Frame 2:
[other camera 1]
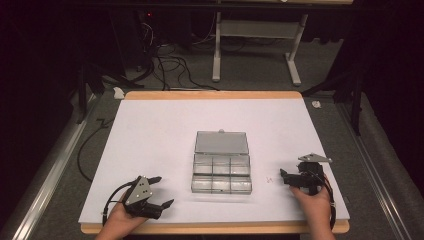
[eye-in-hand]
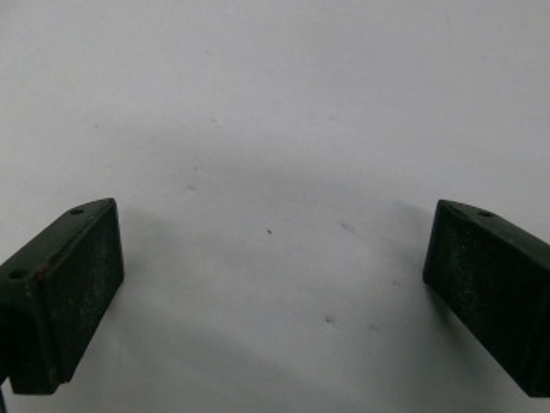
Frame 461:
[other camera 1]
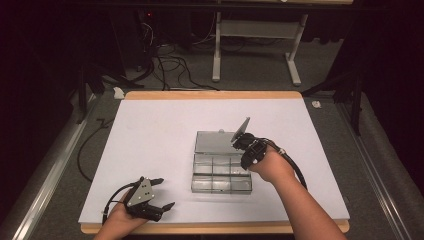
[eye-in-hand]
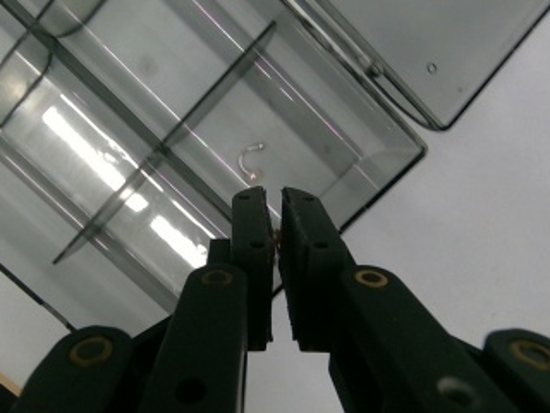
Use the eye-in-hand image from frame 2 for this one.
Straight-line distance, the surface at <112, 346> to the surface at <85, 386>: 1.0 centimeters.
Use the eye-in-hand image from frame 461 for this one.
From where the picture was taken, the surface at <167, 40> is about 14.4 centimeters away.
